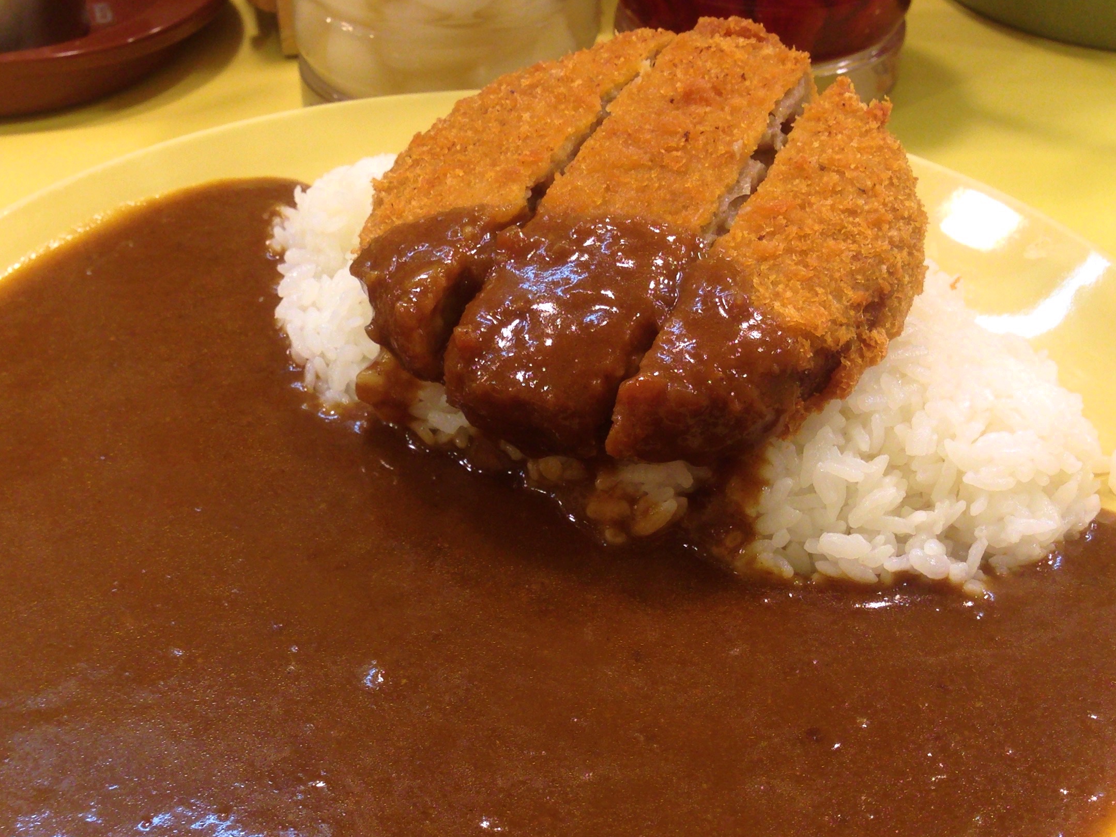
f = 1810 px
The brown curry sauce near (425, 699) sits 274 millimetres from the camera.
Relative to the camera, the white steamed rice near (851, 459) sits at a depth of 301 millimetres.
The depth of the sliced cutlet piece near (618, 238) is 295 millimetres.
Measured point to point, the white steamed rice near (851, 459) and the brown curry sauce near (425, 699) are 83 millimetres apart.
